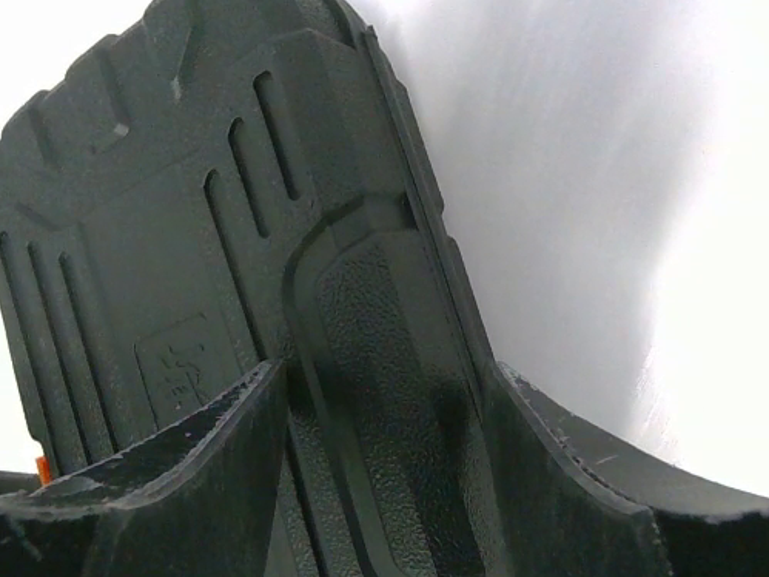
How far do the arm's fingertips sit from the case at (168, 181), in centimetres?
7.6 cm away.
